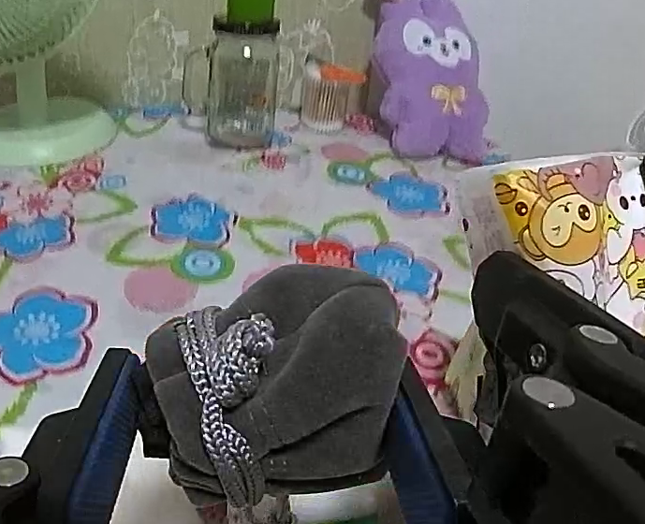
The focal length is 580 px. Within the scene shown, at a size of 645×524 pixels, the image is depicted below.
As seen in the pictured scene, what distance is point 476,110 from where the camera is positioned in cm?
65.4

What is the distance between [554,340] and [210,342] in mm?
62

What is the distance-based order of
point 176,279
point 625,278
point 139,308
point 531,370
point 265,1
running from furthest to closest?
1. point 265,1
2. point 176,279
3. point 139,308
4. point 625,278
5. point 531,370

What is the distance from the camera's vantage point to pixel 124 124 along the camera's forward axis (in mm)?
644

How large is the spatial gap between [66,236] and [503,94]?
0.639 meters

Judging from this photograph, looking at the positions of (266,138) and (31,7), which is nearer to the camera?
(31,7)

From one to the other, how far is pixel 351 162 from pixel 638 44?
0.571 meters

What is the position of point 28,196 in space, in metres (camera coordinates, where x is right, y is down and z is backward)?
(-0.272, -0.059, -0.485)

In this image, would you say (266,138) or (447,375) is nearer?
(447,375)

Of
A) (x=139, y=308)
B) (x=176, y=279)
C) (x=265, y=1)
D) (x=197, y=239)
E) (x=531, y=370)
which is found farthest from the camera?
(x=265, y=1)

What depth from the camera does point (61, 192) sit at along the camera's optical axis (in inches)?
19.56

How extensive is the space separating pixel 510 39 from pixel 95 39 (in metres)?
0.570

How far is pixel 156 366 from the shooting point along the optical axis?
10.7 cm

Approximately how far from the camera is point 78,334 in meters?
0.349

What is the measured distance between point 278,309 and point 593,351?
0.198 feet

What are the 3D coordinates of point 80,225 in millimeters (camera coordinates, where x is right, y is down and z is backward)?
(-204, -29, -456)

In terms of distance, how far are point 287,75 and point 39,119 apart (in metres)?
0.323

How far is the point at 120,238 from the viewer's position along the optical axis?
1.472 ft

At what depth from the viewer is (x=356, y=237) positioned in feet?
1.620

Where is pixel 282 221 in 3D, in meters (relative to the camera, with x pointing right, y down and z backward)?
(-0.035, -0.035, -0.502)

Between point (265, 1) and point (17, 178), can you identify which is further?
point (265, 1)

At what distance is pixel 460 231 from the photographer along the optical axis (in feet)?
1.720

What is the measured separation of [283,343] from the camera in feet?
0.354
